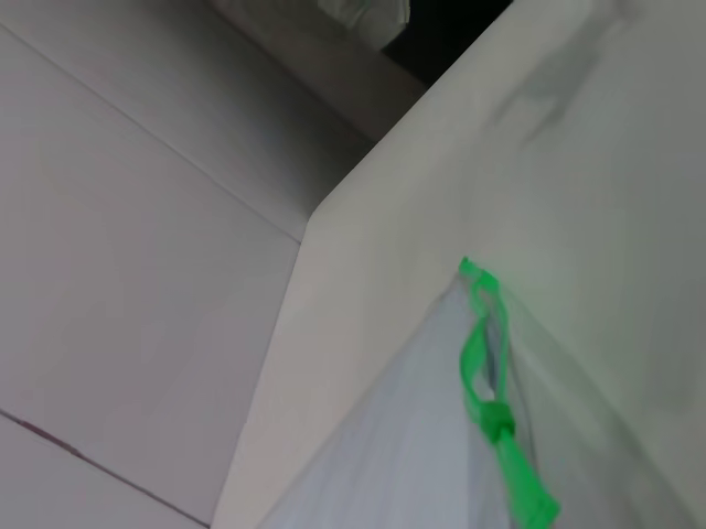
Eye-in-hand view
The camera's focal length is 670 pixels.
Along the viewing direction, how far away is the point at (579, 98)? 44 cm
50 cm — is the spot seen at (485, 364) closer than that to the camera? Return a boolean. true
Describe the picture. A bright green knotted loop with a tab hangs at the corner of a pale, translucent item against a whitish surface, with light panels to the left and a dark gap at the top.
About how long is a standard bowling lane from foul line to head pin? It is about 18.3 metres (60 feet) long.
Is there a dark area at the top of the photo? Yes, there is a dark area near the top.
Find the distance between the point at (84, 336) and the camera. 55 cm
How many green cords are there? Just one.
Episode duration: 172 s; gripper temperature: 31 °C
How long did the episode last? The episode lasted 172 seconds.
The small green knot seen at (500, 419): less than 50 cm from camera? Return a boolean. true
